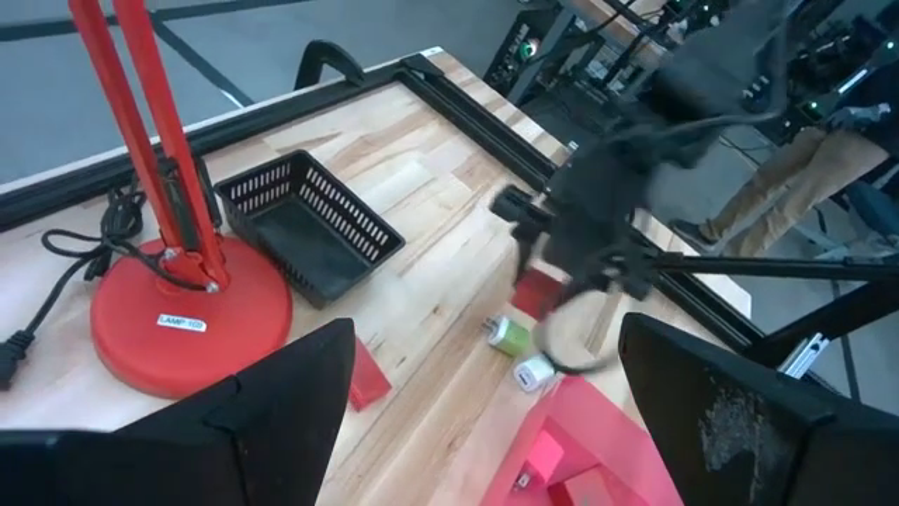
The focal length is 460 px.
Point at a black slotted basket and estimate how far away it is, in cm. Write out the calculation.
Pixel: (295, 211)
Edges: (249, 170), (364, 277)
Size in the image = sqrt((364 - 249)^2 + (277 - 170)^2) = 157 px
Actual size ≈ 15.6 cm
Distance = focal length * actual size / size in the image = 460 * 15.6 / 157 = 45.7 cm
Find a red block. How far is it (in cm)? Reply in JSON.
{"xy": [370, 385], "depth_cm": 40.2}
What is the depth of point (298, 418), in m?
0.07
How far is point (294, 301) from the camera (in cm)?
43.6
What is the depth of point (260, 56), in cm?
207.0
